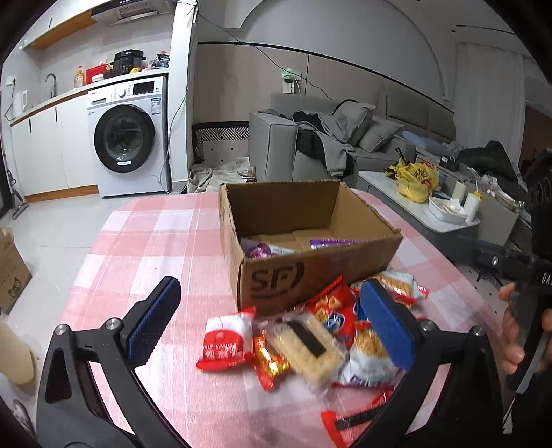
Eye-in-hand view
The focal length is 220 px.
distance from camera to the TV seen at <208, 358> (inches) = not in frame
the washing machine depth estimate (inches) = 59
the spot at <302, 31> distance to camera (inches) = 77
grey sofa position in the image = <273, 148>
the red packet seen at <330, 308> depth (from camera) (inches) = 10
lens-to-table seen at <147, 242> distance (inches) = 15
